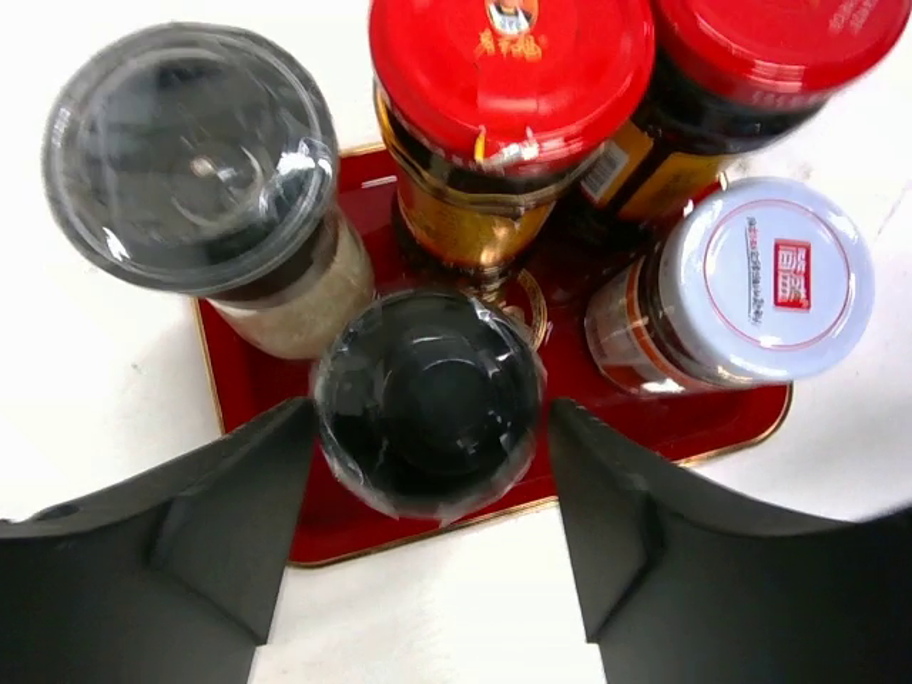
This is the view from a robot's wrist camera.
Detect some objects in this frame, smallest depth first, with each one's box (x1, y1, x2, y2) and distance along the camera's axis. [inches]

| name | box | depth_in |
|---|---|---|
| jar with red lid | [369, 0, 654, 289] | 4.7 |
| jar with red lid | [559, 0, 912, 245] | 5.1 |
| jar with white lid | [584, 178, 875, 395] | 6.3 |
| red tray | [198, 147, 791, 567] | 9.3 |

